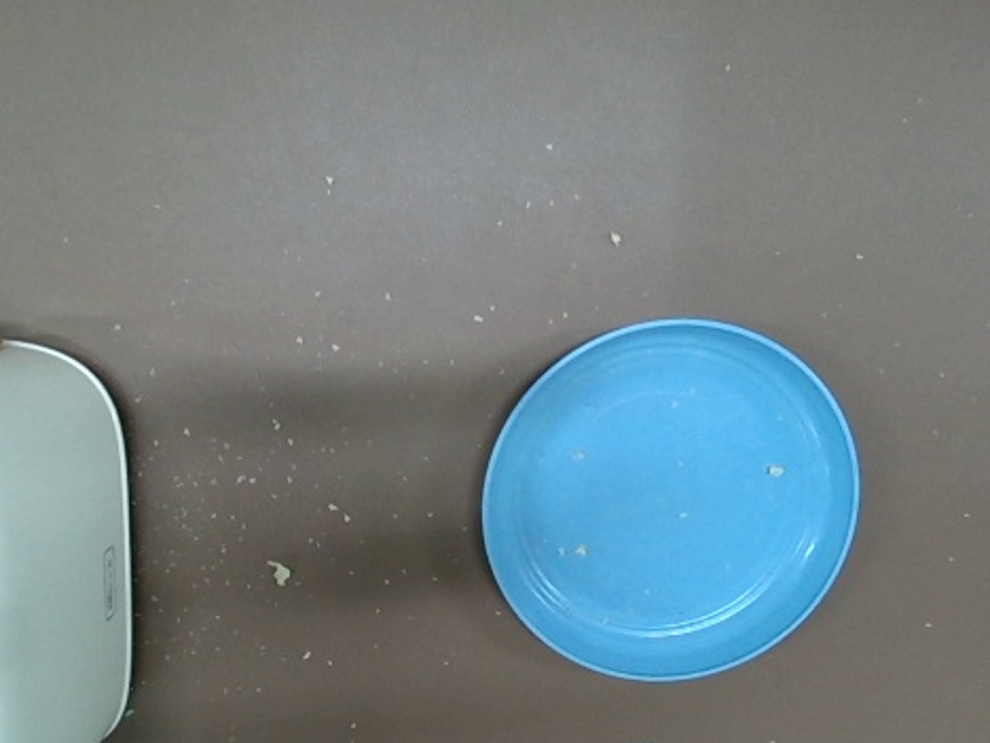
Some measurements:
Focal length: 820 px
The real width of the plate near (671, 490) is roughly 20 cm.
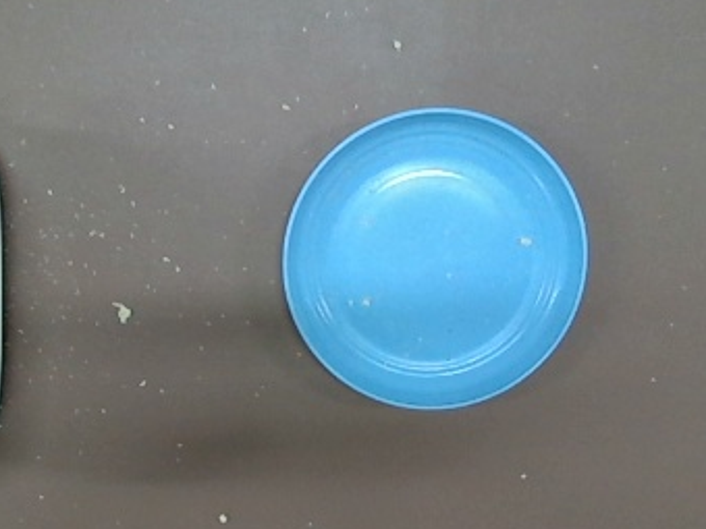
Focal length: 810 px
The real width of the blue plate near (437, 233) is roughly 20 cm.
